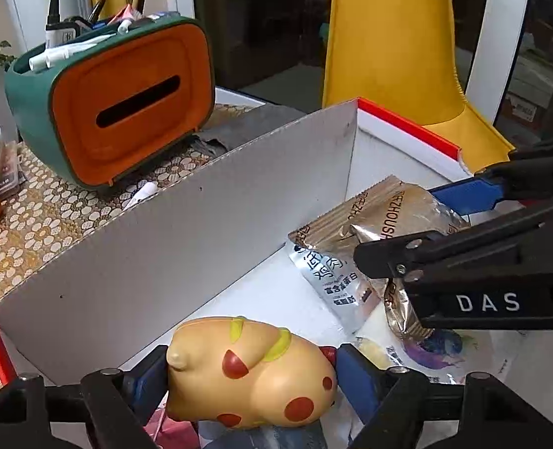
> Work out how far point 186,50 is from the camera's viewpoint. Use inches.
Roughly 13.3 in.
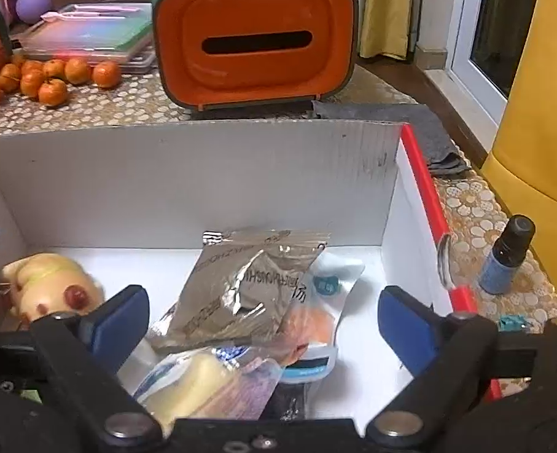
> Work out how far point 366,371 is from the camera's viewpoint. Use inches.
Roughly 10.5 in.
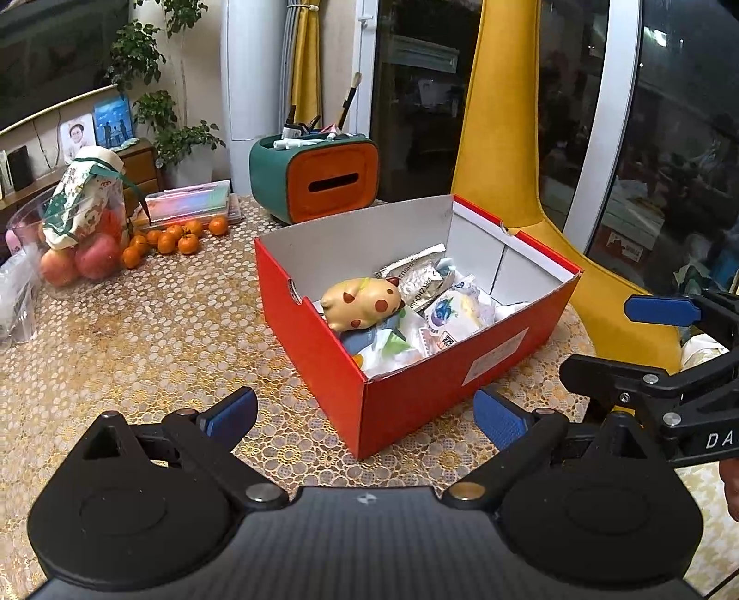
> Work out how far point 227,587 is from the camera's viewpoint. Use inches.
Roughly 1.3 in.
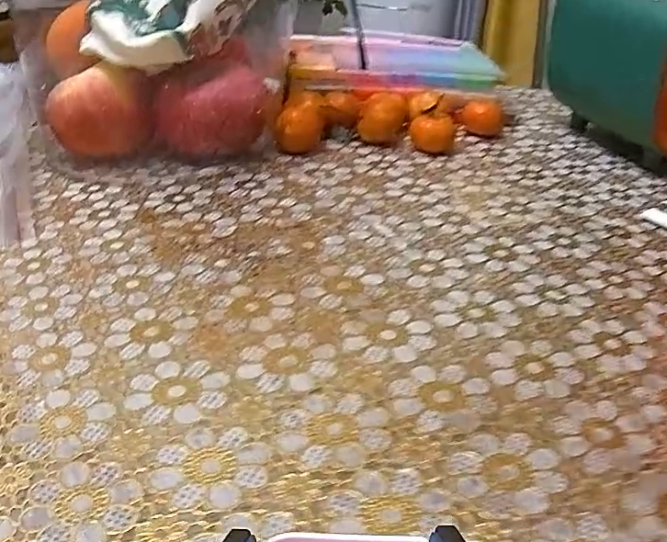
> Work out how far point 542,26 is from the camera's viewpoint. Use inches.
Roughly 64.6 in.
